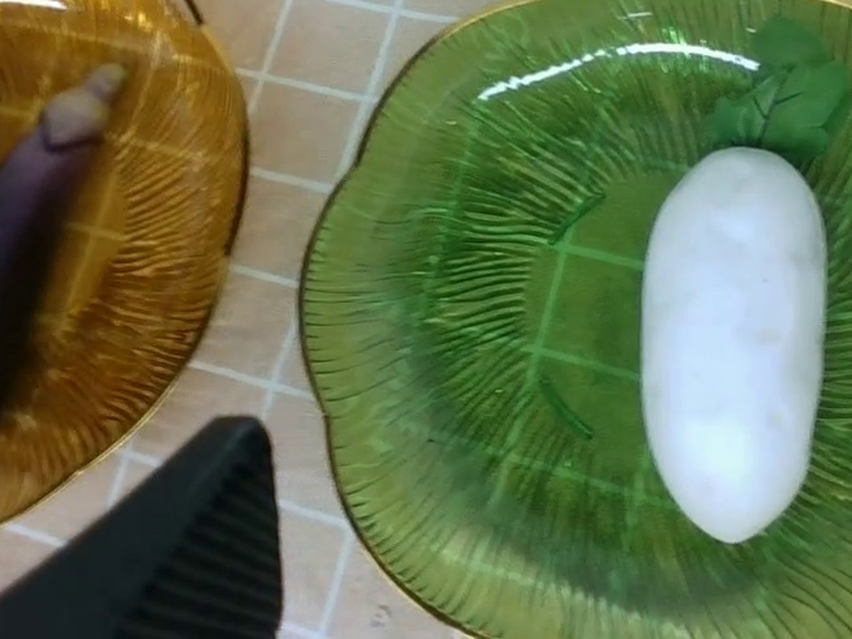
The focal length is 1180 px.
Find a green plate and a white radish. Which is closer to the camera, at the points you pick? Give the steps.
Green plate: at (532, 148), depth ~ 44.9 cm
White radish: at (734, 256), depth ~ 37.9 cm
Depths: 37.9 < 44.9
Closer to the camera: white radish
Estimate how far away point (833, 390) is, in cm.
40.9
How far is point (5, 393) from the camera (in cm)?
45.6
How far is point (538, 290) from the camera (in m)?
0.443
